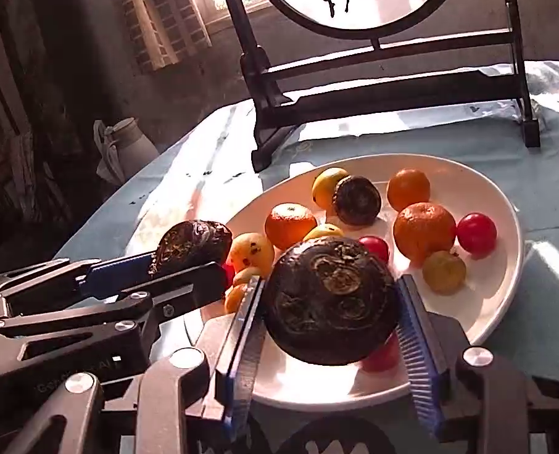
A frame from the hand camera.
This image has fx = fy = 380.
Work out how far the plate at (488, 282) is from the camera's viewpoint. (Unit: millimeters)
219 mm.
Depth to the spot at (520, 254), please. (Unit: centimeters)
19.5 cm.
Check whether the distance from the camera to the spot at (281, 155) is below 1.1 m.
Yes.
